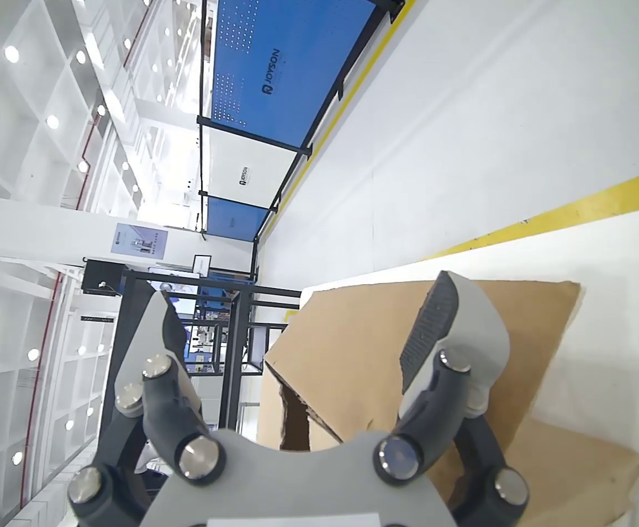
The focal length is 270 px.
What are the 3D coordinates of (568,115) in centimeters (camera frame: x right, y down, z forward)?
(69.5, -41.2, 69.4)

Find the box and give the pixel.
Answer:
(341, 347)

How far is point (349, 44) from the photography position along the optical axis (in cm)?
182.8

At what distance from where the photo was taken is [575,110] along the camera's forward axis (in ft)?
2.22

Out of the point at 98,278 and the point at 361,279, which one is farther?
the point at 98,278

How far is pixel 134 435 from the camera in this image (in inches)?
2.80

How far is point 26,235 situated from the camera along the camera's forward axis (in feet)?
10.81

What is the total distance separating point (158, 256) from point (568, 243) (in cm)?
452.9

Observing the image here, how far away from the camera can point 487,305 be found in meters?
0.08

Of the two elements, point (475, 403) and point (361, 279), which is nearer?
point (475, 403)

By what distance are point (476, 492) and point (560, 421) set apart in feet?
0.57

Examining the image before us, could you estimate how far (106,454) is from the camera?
6.5cm

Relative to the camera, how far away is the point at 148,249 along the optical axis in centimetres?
387.8

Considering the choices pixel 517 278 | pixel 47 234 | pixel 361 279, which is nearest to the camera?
pixel 517 278

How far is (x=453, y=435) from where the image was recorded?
0.208 ft

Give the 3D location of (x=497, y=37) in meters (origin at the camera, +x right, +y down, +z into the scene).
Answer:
(0.680, -0.859, 0.944)

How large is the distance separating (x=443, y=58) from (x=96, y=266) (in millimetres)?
4717

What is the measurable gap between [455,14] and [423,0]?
399 millimetres
